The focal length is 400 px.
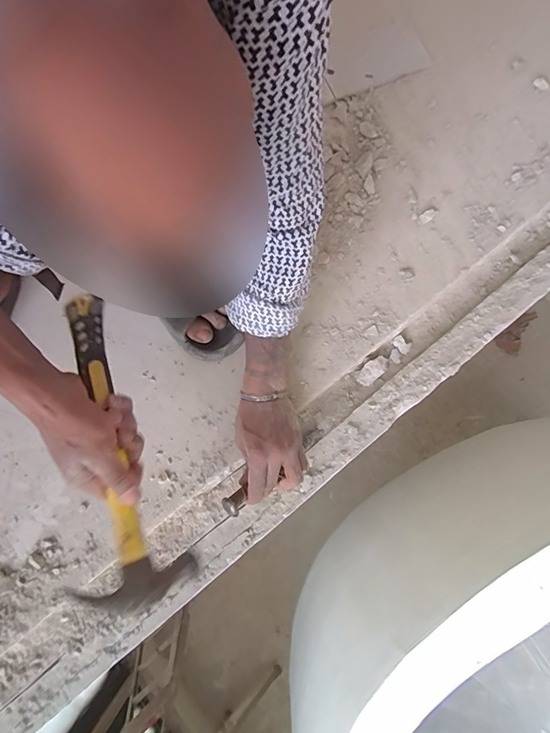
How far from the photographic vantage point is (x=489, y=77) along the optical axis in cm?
67.0

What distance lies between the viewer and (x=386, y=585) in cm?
151.7

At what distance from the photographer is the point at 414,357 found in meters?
0.620

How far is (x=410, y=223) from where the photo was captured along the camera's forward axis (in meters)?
0.612

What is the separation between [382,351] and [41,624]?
0.609 meters

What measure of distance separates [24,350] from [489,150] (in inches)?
27.86

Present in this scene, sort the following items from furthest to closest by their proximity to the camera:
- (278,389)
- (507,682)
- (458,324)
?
(507,682), (458,324), (278,389)

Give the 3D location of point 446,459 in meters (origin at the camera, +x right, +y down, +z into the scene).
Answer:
(0.846, 0.458, 1.984)

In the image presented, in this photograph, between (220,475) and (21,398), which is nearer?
(21,398)

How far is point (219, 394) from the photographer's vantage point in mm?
565

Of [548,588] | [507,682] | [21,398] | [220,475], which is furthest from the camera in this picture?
[507,682]

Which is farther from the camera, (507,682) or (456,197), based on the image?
(507,682)

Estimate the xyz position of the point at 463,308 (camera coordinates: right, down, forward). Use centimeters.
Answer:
(30.4, -9.4, 64.8)

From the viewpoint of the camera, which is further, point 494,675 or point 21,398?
point 494,675

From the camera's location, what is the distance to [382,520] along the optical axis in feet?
5.919

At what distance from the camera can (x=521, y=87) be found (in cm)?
66.9

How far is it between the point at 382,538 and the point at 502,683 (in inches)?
43.68

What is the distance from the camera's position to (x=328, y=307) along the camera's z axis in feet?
1.927

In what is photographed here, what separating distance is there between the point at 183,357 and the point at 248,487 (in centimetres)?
20.6

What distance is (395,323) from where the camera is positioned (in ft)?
1.893

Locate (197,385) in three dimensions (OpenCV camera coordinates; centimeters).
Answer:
(-11.0, 2.7, 56.9)

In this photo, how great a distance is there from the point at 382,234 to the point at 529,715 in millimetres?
2686

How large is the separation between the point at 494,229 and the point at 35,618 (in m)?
0.845
